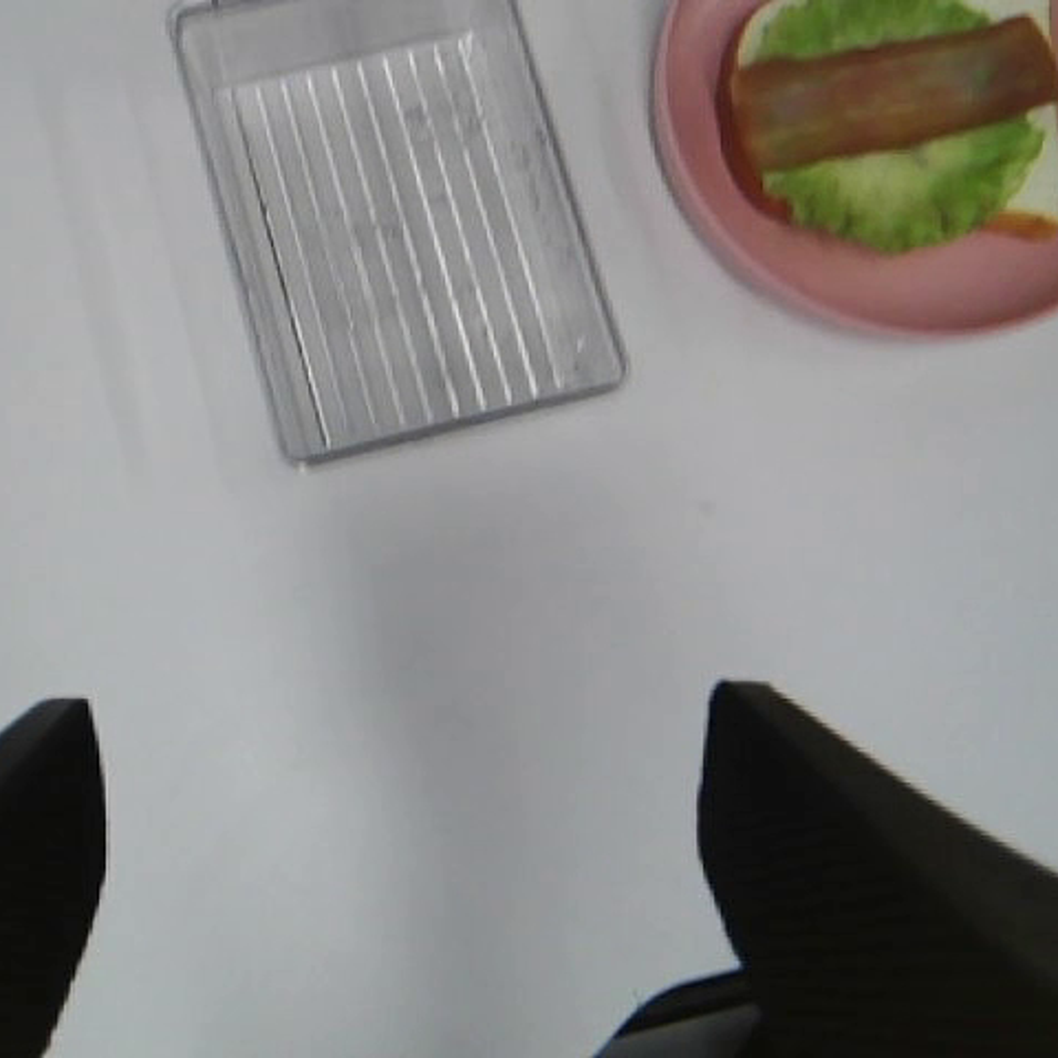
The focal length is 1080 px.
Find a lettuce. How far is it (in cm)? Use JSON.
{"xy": [887, 199], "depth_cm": 43.3}
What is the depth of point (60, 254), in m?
0.452
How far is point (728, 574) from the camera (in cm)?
43.4
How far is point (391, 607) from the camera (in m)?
0.430
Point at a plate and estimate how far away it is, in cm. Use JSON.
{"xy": [988, 281], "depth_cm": 44.6}
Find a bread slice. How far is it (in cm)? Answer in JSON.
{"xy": [1039, 210], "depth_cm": 43.5}
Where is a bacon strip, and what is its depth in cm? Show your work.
Position in the image: (891, 98)
Edges: (735, 121), (1057, 66)
Apparent size = √((1057 - 735)² + (121 - 66)²) = 327 px
Physical size ≈ 12.6 cm
Distance = focal length × physical size / apparent size = 1080 × 12.6 / 327 = 41.6 cm
